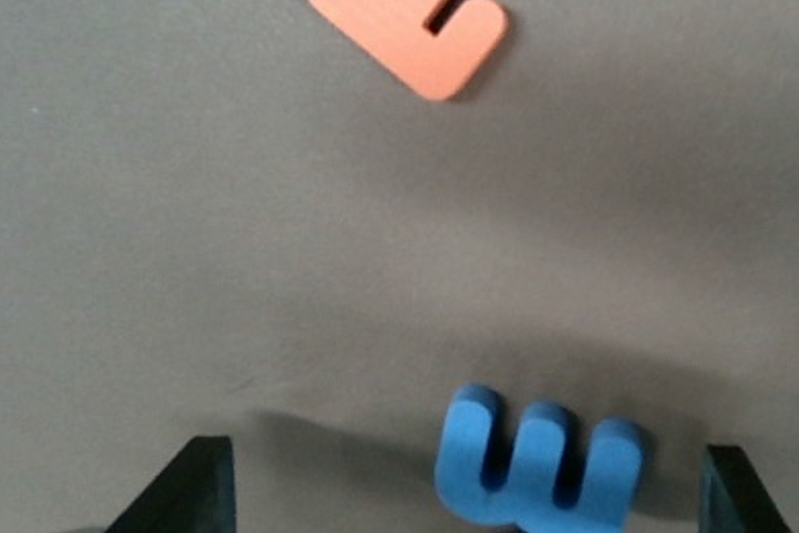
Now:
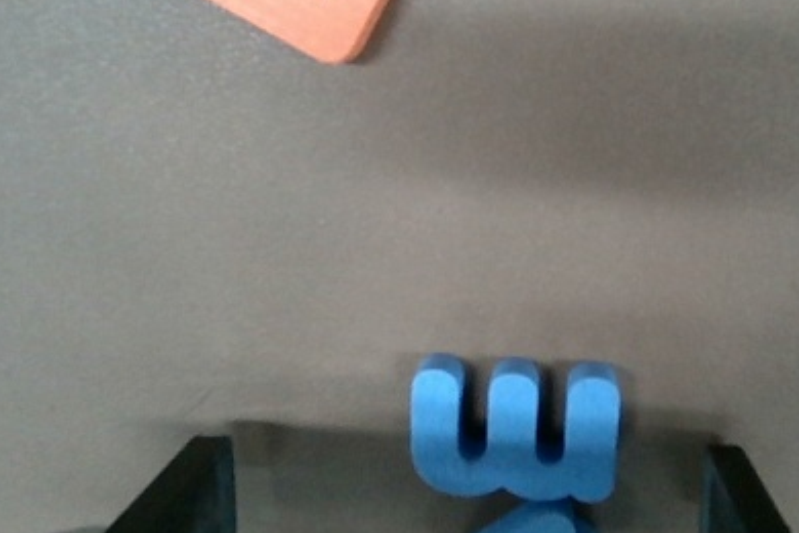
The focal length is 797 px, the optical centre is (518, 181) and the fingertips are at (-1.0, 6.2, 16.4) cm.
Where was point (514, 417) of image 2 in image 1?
[538, 460]
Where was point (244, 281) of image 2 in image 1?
[305, 284]
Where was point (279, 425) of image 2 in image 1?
[311, 423]
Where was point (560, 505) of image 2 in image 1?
out of view
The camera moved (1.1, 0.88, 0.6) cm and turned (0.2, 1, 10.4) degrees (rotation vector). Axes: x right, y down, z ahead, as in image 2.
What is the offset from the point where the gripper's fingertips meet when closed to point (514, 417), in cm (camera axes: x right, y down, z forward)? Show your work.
Same point in image 1: (538, 460)
Lens distortion: small
Without the rotation = (538, 460) rotated by (-0.2, -1, -10.4) degrees = (574, 456)
Parallax in x = 574 − 514 = 60 px
Pixels from centre = 574 − 518 = 56 px
Depth = (focal length × move right − pixels from centre × move ahead) / parallax = (797 × 1.1 − 56 × 0.6) / 60 = (876.7 − 33.6) / 60 = 843.1 / 60 = 14.1 cm
Right of the camera = (x − centre x) × depth / focal length = (514 − 518) × 14.1 / 797 = -0.1 cm
Down from the camera = (y − centre y) × depth / focal length = (417 − 181) × 14.1 / 797 = 4.2 cm
From the fingertips = (right, down, depth) − fingertips = (-0.1, 4.2, 14.1) − (-1.0, 6.2, 16.4) = (0.9, -2.0, -2.3) cm
If I closed now, would that point be between the fingertips? no
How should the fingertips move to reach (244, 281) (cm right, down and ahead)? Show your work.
Same point in image 1: (305, 284)
Lens distortion: small
Without the rotation = (305, 284) rotated by (-0.2, -1, -10.4) degrees = (312, 326)
Parallax in x = 312 − 244 = 68 px
Pixels from centre = 312 − 518 = -206 px
Depth = (focal length × move right − pixels from centre × move ahead) / parallax = (797 × 1.1 − (-206) × 0.6) / 68 = (876.7 − (-123.6)) / 68 = 1000.3 / 68 = 14.7 cm
Right of the camera = (x − centre x) × depth / focal length = (244 − 518) × 14.7 / 797 = -5.1 cm
Down from the camera = (y − centre y) × depth / focal length = (281 − 181) × 14.7 / 797 = 1.8 cm
From the fingertips = (right, down, depth) − fingertips = (-5.1, 1.8, 14.7) − (-1.0, 6.2, 16.4) = (-4.1, -4.4, -1.7) cm
If I closed now, would that point be between the fingertips? no
